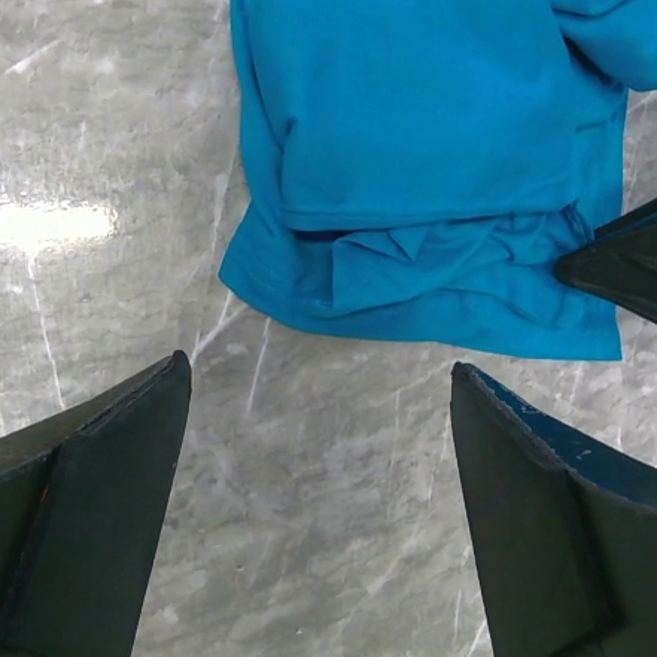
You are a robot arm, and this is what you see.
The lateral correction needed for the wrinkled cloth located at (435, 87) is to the right.
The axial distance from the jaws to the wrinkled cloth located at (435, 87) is 144 millimetres.
